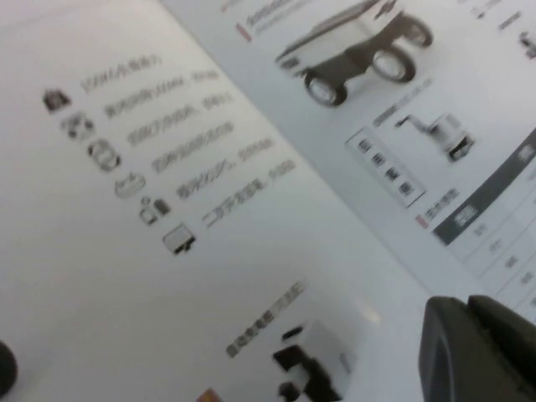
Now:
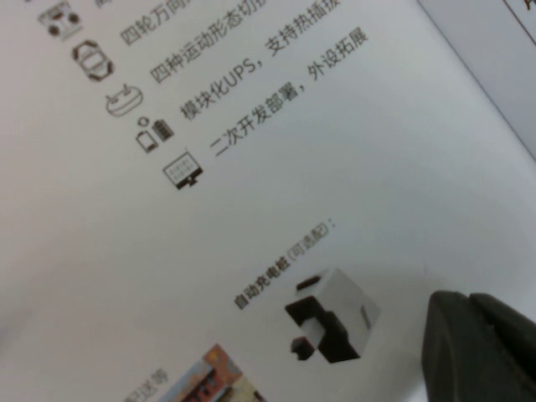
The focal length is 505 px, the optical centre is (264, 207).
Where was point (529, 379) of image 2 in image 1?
on the gripper
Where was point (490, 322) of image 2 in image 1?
on the gripper
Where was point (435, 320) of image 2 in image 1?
on the gripper
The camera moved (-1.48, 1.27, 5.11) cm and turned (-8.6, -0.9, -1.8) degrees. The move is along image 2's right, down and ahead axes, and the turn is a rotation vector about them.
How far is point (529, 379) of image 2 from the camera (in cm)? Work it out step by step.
Match in image 1: it moves with the camera, so can't triangulate
Depth by eye ≈ 8.0 cm
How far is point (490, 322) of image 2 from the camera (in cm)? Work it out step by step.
Match in image 1: it moves with the camera, so can't triangulate
Depth by eye ≈ 9.7 cm
